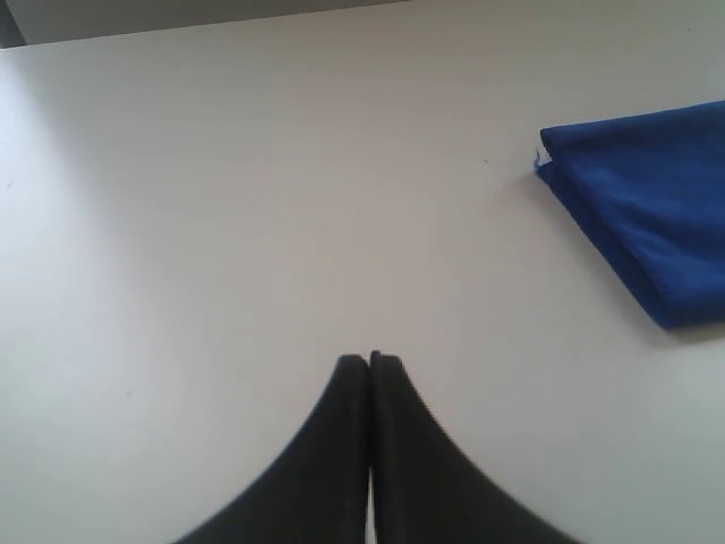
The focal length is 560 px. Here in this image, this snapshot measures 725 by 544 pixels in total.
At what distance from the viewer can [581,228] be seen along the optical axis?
324mm

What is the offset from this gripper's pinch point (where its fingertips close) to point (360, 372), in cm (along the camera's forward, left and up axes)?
(-1.4, 0.2, 0.8)

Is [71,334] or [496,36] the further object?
[496,36]

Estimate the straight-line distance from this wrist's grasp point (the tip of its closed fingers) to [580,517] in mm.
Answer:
131

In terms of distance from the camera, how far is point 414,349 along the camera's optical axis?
0.868 ft

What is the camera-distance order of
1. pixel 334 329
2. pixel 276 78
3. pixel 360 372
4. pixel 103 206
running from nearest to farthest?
pixel 360 372
pixel 334 329
pixel 103 206
pixel 276 78

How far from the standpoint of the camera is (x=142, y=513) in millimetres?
212

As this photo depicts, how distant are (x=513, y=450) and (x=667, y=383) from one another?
0.255 ft

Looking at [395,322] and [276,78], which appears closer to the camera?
[395,322]

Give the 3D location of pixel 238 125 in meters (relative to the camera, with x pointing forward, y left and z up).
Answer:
(0.450, 0.098, 0.098)

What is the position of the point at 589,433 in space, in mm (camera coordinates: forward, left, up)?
(227, -93, -75)

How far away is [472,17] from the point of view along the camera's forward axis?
60.9 centimetres

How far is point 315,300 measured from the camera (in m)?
0.292

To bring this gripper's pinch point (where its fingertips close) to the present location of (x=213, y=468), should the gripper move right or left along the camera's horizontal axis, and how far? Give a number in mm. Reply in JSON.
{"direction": "left", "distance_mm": 60}

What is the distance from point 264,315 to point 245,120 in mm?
222

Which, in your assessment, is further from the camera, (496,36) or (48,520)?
(496,36)

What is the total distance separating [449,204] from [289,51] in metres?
0.305

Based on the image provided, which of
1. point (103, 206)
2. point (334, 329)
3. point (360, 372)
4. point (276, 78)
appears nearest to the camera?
point (360, 372)

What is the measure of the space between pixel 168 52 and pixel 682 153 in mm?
482

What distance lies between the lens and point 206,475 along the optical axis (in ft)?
0.728

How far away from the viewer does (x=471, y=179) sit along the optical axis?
37.1 centimetres

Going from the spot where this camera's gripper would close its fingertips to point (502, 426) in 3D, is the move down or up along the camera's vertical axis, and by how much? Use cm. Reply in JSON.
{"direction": "down", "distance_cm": 4.2}

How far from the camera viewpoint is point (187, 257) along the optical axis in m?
0.326

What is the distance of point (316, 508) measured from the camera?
6.6 cm

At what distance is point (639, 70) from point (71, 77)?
519 millimetres

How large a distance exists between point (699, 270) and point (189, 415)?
0.249m

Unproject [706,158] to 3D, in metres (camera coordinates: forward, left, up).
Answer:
(0.349, -0.214, 0.055)
